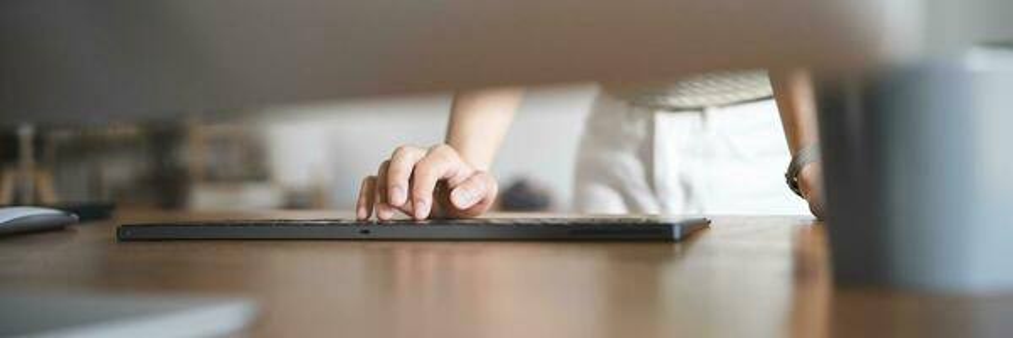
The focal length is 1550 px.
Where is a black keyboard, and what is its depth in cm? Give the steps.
Location: (416, 227)
Opposite edges: (117, 232), (704, 227)
Size in the image = √((704 - 117)² + (232 - 227)²) = 587 px
Real size ≈ 42.0 cm
Distance = focal length × real size / size in the image = 1550 × 42.0 / 587 = 110.9 cm
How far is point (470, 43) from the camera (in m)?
0.70
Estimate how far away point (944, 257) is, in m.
0.79
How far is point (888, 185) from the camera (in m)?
0.79
